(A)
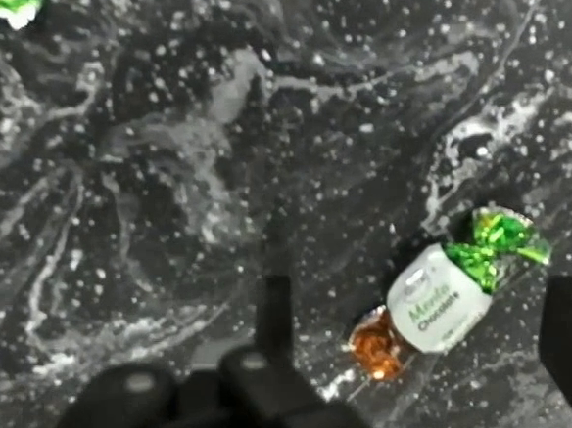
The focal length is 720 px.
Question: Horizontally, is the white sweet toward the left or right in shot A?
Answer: right

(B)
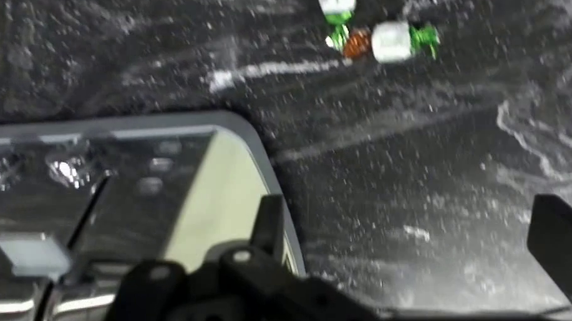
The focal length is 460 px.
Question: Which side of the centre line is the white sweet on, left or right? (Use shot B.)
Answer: right

